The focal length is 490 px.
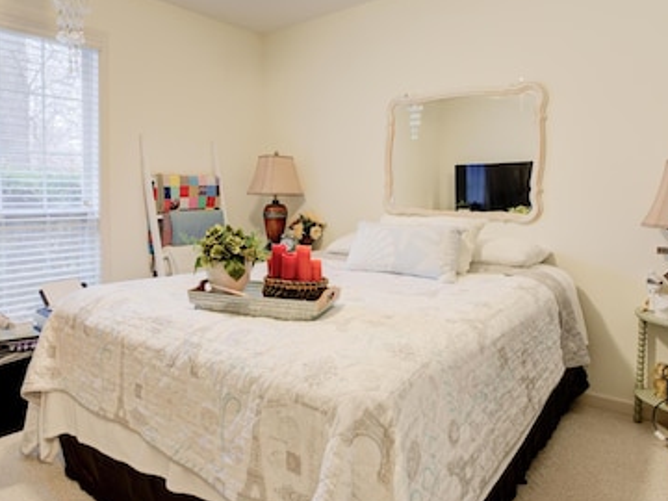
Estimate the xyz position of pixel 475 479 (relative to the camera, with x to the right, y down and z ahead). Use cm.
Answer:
(41, 66, 152)

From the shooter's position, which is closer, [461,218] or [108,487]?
[108,487]

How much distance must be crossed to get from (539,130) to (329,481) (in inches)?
98.7

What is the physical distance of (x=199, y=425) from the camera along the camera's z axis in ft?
4.82

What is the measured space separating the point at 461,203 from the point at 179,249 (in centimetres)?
200

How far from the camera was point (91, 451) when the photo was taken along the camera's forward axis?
1925 mm

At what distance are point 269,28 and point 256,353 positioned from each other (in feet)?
11.5

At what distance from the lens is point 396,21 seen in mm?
3427

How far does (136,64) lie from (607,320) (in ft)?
11.2

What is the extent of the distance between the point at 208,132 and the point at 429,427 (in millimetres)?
3162

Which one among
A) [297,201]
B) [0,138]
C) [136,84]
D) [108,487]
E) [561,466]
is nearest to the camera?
[108,487]

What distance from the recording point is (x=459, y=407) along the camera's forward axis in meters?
1.44

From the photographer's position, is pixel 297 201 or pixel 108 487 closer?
pixel 108 487

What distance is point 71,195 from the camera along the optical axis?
307 centimetres

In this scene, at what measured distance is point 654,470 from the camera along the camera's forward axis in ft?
7.50

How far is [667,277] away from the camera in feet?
8.50

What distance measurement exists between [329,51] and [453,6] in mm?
1053

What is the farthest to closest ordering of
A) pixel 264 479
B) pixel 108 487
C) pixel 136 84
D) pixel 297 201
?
pixel 297 201 → pixel 136 84 → pixel 108 487 → pixel 264 479

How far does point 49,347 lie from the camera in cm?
203

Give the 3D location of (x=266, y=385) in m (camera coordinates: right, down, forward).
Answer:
(-0.18, 0.34, 1.30)

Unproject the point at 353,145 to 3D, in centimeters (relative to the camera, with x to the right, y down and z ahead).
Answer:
(14, -82, 375)

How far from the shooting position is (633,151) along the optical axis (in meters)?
2.68

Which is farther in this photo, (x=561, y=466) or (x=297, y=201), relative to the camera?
(x=297, y=201)
